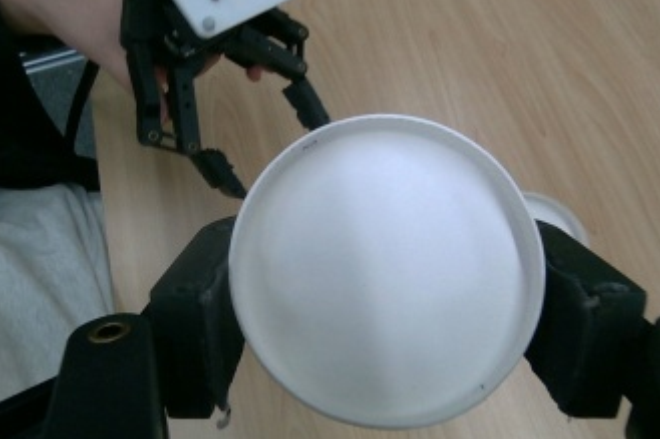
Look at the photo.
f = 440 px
**Find the depth of the round cup. In millimeters, please. Leave out the unit.**
78

**Would you mind estimating how wide the round cup is (millimeters)? Leave out the unit.**
54

